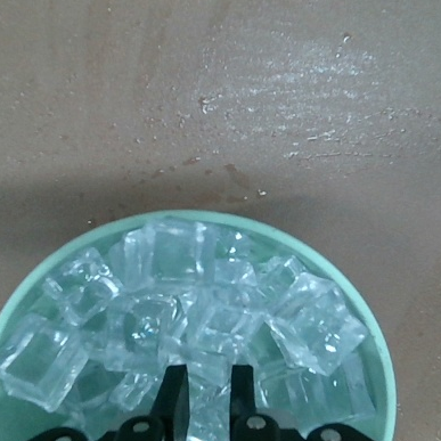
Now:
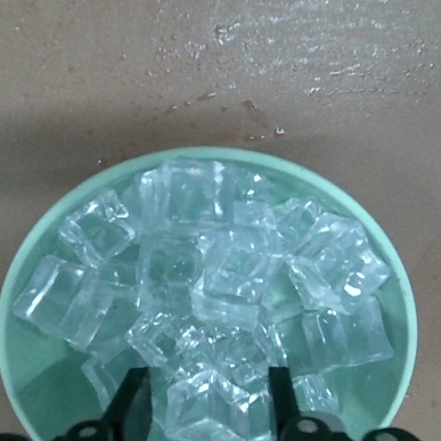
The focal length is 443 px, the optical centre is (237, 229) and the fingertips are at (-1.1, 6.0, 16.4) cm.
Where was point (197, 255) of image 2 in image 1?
[179, 313]
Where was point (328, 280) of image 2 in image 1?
[306, 341]
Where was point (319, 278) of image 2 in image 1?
[297, 339]
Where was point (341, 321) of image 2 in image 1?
[321, 380]
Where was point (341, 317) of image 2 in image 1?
[320, 376]
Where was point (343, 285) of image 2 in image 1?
[322, 345]
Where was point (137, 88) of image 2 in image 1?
[126, 154]
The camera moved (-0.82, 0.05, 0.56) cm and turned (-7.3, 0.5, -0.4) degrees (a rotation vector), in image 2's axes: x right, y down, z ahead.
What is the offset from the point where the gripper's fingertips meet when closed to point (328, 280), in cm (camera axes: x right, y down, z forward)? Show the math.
Same point in image 1: (306, 341)
Lens distortion: small
Corrected for the turn = (306, 341) rotated by (7.3, -0.5, 0.4) degrees = (300, 283)
Parallax in x = 300 - 328 = -28 px
Pixels from centre = 300 - 237 = 63 px
Depth = (focal length × move right - pixels from centre × move ahead) / parallax = (443 × (-0.82) - 63 × 0.56) / (-28) = (-363.26 - 35.28) / (-28) = -398.54 / (-28) = 14.2 cm
Right of the camera = (x - centre x) × depth / focal length = (328 - 237) × 14.2 / 443 = 2.9 cm
Down from the camera = (y - centre y) × depth / focal length = (280 - 229) × 14.2 / 443 = 1.6 cm
From the fingertips = (right, down, depth) - fingertips = (2.9, 1.6, 14.2) - (-1.1, 6.0, 16.4) = (4.0, -4.4, -2.2) cm
Between the fingers? no
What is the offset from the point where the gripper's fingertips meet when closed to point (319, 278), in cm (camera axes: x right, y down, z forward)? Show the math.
Same point in image 1: (297, 339)
Lens distortion: small
Corrected for the turn = (297, 339) rotated by (7.3, -0.5, 0.4) degrees = (291, 281)
Parallax in x = 291 - 319 = -28 px
Pixels from centre = 291 - 237 = 54 px
Depth = (focal length × move right - pixels from centre × move ahead) / parallax = (443 × (-0.82) - 54 × 0.56) / (-28) = (-363.26 - 30.24) / (-28) = -393.5 / (-28) = 14.1 cm
Right of the camera = (x - centre x) × depth / focal length = (319 - 237) × 14.1 / 443 = 2.6 cm
Down from the camera = (y - centre y) × depth / focal length = (278 - 229) × 14.1 / 443 = 1.6 cm
From the fingertips = (right, down, depth) - fingertips = (2.6, 1.6, 14.1) - (-1.1, 6.0, 16.4) = (3.7, -4.4, -2.3) cm
Between the fingers? no
